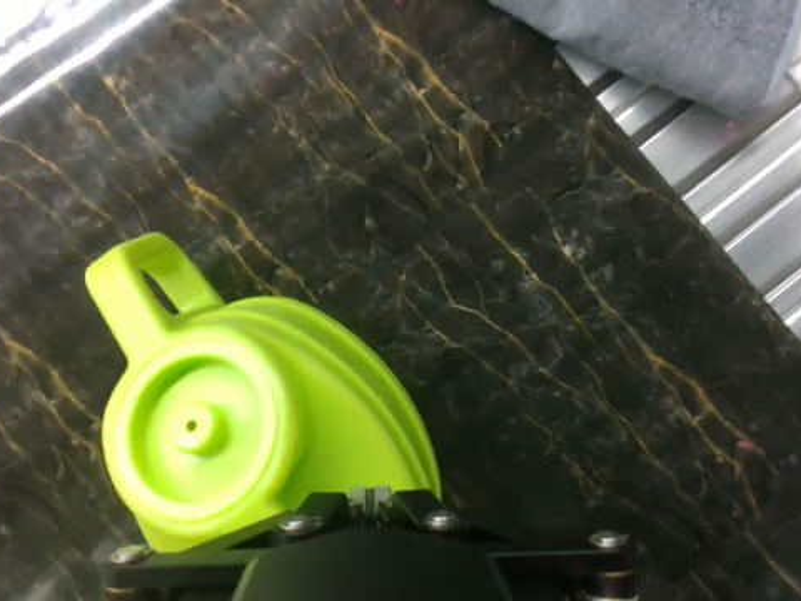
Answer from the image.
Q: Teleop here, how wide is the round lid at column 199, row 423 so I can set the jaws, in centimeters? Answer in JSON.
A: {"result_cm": 7.7}
